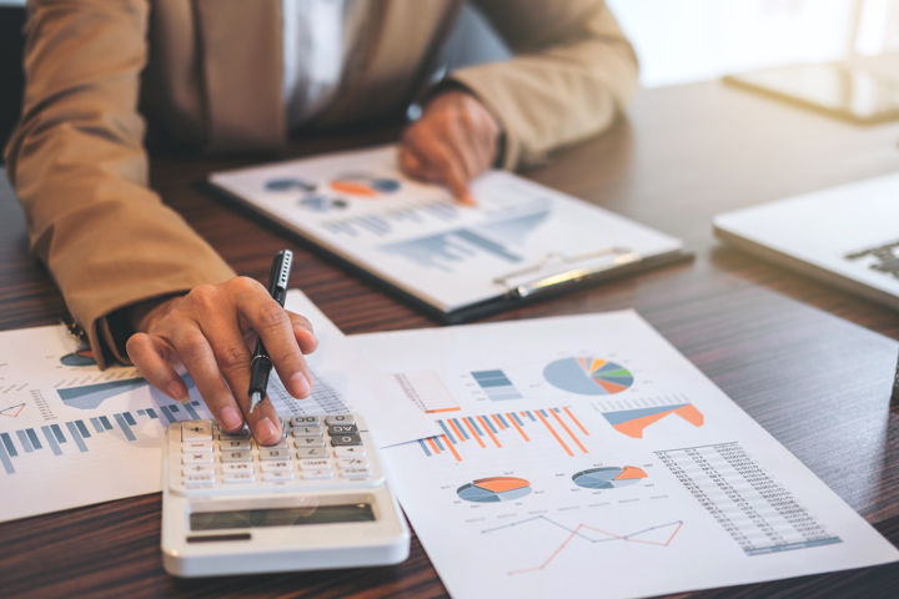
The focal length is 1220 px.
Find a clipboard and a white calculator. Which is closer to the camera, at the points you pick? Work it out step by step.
Clipboard: pixel (447, 243), depth ≈ 105.8 cm
White calculator: pixel (277, 499), depth ≈ 69.9 cm
Compare the depths: 69.9 < 105.8
Closer to the camera: white calculator
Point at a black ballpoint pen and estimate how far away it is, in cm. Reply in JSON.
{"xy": [260, 351], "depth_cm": 78.9}
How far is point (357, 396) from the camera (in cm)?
82.7
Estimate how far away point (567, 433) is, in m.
0.798
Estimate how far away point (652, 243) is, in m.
1.067
